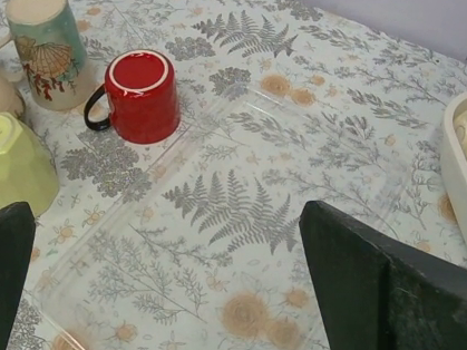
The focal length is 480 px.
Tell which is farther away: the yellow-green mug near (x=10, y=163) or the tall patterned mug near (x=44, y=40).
The tall patterned mug.
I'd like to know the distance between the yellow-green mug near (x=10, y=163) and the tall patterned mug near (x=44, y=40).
Around 16.3 centimeters.
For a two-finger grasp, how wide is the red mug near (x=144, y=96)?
Around 9.9 centimeters.
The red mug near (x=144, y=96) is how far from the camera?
Around 54.6 centimeters.
